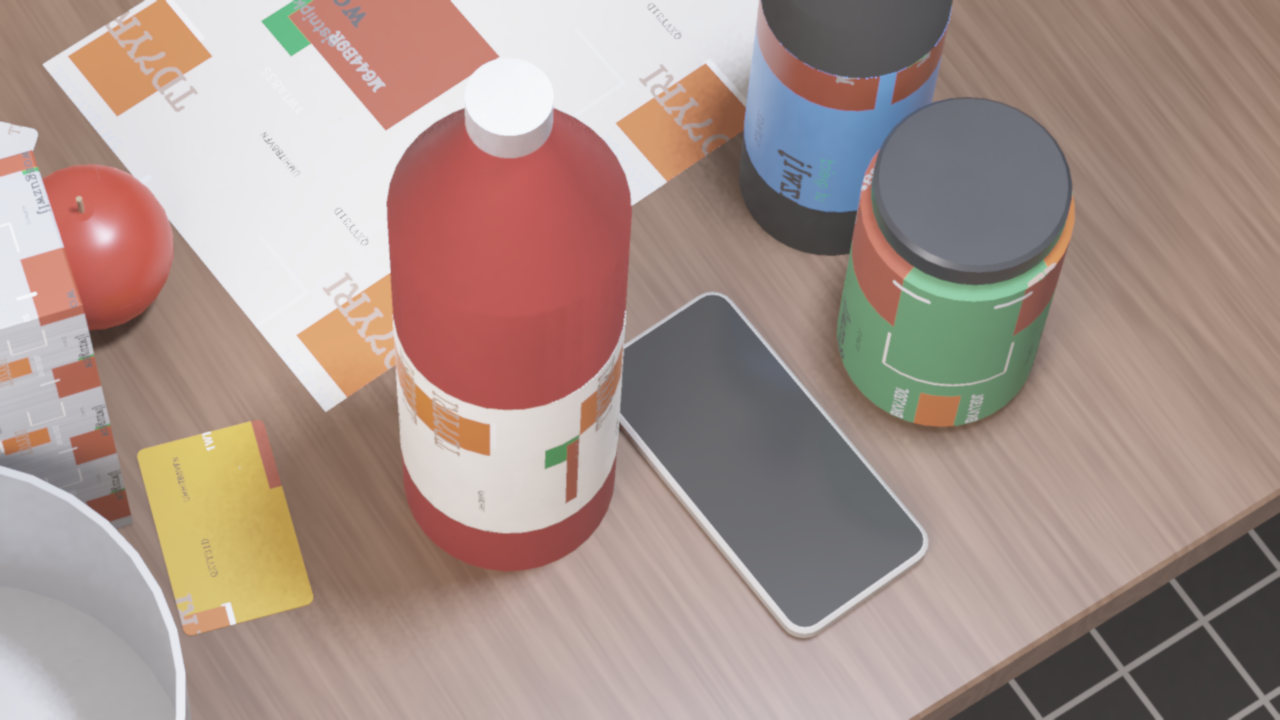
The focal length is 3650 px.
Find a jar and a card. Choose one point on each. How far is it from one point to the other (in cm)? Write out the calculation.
Jar: at (954, 261), depth ≈ 140.3 cm
Card: at (224, 527), depth ≈ 149.7 cm
Difference in the image plane ≈ 31.0 cm
Depth difference = 149.7 - 140.3 = 9.4 cm
Distance = √(difference in the image plane² + depth difference²) = √(31.0² + 9.4²) = 32.4 cm
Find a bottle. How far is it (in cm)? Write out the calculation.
Position in the image: (509, 322)
Edge pixels: (393, 314), (625, 314)
Apparent size = 625 - 393 = 232 px
True size ≈ 8.5 cm
Distance from the camera = focal length × true size / apparent size = 3650 × 8.5 / 232 = 133.7 cm
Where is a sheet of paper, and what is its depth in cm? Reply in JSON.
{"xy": [334, 116], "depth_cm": 158.4}
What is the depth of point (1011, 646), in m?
1.49
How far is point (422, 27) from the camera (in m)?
1.60
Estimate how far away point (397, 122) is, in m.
1.58
